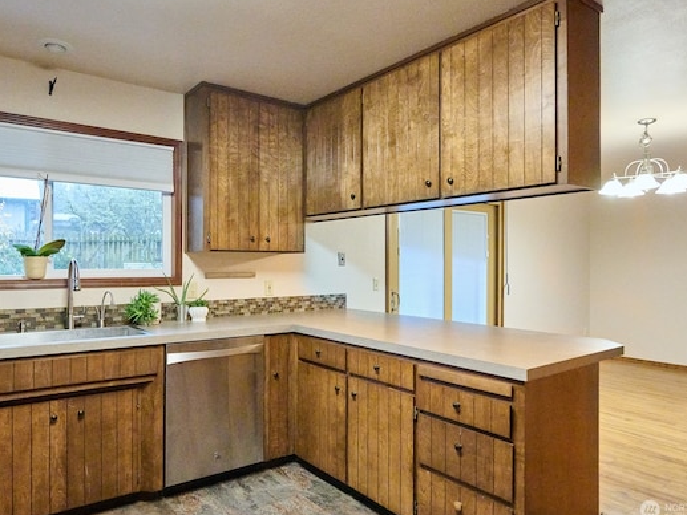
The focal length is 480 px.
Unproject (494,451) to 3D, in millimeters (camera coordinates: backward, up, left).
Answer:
(-1848, -726, -562)

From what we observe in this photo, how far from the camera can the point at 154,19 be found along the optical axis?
2.14m

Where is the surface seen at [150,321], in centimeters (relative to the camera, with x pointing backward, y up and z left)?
(-281, -38, 115)

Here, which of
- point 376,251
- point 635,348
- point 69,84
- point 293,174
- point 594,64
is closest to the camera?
point 594,64

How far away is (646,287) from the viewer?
630cm

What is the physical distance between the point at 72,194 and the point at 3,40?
86cm

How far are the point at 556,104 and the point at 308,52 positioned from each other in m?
1.27

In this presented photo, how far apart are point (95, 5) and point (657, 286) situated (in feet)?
21.8

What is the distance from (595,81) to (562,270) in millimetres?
4582

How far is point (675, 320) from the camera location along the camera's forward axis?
19.9 ft

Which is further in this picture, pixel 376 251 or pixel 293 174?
pixel 376 251

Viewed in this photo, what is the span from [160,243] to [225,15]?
5.06 ft

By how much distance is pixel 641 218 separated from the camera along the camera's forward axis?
249 inches

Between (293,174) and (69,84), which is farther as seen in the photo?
(293,174)

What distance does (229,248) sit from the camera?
303 cm

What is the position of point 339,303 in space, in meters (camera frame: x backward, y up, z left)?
(-3.81, -0.36, 0.04)

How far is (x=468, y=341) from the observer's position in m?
2.27

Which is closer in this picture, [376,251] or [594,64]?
[594,64]

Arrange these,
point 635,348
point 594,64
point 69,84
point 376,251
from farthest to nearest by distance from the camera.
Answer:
point 635,348 > point 376,251 > point 69,84 > point 594,64

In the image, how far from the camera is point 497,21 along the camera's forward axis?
2208 millimetres

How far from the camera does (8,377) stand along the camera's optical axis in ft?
6.64

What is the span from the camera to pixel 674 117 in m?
3.78

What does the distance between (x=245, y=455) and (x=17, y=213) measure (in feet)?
6.17
